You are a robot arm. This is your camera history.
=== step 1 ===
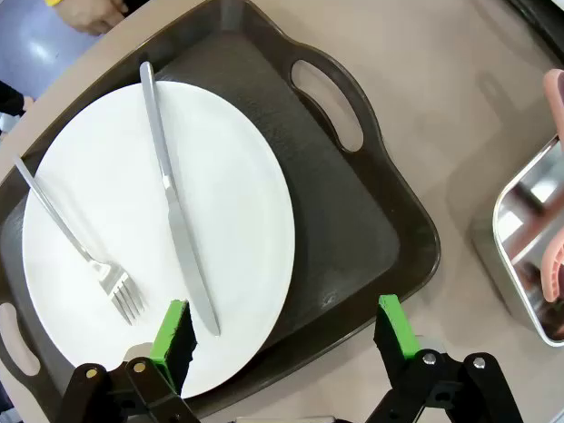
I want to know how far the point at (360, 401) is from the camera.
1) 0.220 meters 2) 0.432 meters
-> 1) 0.220 meters
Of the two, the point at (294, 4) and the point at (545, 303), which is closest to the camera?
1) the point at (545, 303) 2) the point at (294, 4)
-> 1) the point at (545, 303)
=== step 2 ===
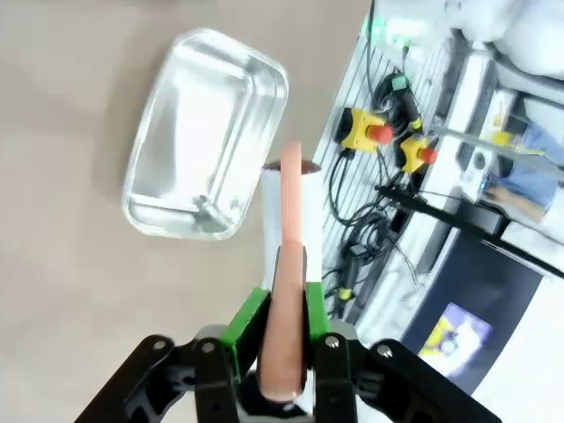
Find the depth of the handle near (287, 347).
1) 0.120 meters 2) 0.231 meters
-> 1) 0.120 meters
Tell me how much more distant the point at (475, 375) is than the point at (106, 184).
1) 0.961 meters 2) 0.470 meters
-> 2) 0.470 meters
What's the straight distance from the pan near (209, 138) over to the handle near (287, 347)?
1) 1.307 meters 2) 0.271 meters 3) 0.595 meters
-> 2) 0.271 meters
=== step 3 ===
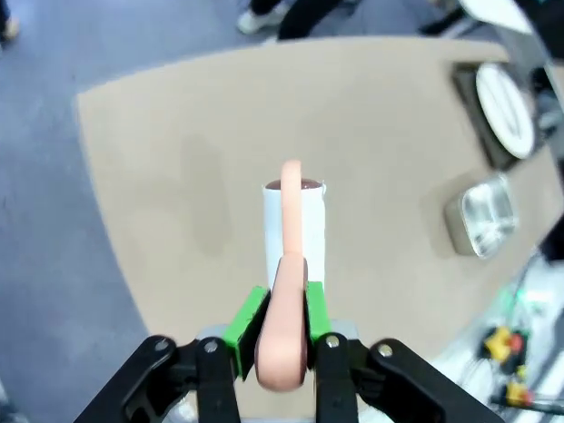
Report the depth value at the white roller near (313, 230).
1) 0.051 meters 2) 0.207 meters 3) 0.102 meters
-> 2) 0.207 meters
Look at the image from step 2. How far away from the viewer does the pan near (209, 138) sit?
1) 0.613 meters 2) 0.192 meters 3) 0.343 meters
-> 3) 0.343 meters
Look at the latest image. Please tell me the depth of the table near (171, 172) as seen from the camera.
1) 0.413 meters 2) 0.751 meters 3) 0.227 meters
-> 1) 0.413 meters
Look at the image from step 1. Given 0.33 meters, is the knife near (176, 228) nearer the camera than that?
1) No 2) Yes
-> 2) Yes
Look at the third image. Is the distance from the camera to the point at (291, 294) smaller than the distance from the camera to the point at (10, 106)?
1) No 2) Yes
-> 2) Yes
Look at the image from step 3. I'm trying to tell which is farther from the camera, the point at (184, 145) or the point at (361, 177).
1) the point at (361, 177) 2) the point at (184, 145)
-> 1) the point at (361, 177)
